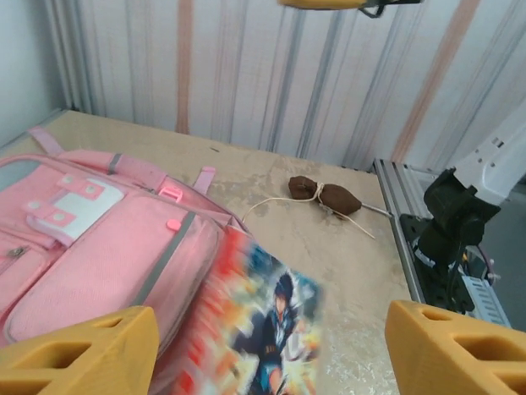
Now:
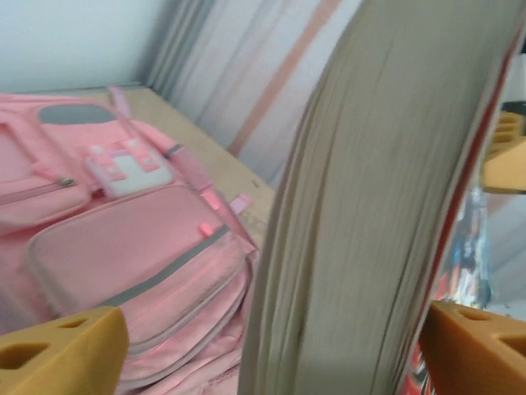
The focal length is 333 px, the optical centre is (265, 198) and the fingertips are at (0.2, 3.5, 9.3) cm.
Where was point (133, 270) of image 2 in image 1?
[117, 301]
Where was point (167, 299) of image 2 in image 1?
[160, 309]
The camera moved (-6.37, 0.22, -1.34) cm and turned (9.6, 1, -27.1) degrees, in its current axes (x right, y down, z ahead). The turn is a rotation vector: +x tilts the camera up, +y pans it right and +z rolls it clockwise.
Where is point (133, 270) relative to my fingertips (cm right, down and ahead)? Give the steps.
In image 1: (117, 301)
Lens distortion: small
With the camera's turn undone = (117, 301) rotated by (-9.6, -1, 27.1) degrees = (57, 278)
Parallax in x = 57 - 133 = -76 px
Pixels from centre = 57 - 265 = -208 px
Depth = (focal length · move right - pixels from centre · move ahead) / parallax = (333 · (-6.37) - (-208) · (-1.34)) / (-76) = (-2121.21 - 278.72) / (-76) = -2399.93 / (-76) = 31.6 cm
Right of the camera ≈ -12.7 cm
Down from the camera ≈ 6.8 cm
Offset = (right, down, depth) - fingertips = (-12.7, 6.8, 31.6) - (0.2, 3.5, 9.3) = (-12.9, 3.3, 22.3) cm
Would the fingertips close on that exact spot? no
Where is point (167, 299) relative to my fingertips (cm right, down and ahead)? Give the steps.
In image 1: (160, 309)
Lens distortion: small
With the camera's turn undone = (160, 309) rotated by (-9.6, -1, 27.1) degrees = (92, 306)
Parallax in x = 92 - 167 = -75 px
Pixels from centre = 92 - 265 = -173 px
Depth = (focal length · move right - pixels from centre · move ahead) / parallax = (333 · (-6.37) - (-173) · (-1.34)) / (-75) = (-2121.21 - 231.82) / (-75) = -2353.03 / (-75) = 31.4 cm
Right of the camera ≈ -9.4 cm
Down from the camera ≈ 9.6 cm
Offset = (right, down, depth) - fingertips = (-9.4, 9.6, 31.4) - (0.2, 3.5, 9.3) = (-9.6, 6.1, 22.1) cm
Would the fingertips close on that exact spot? no
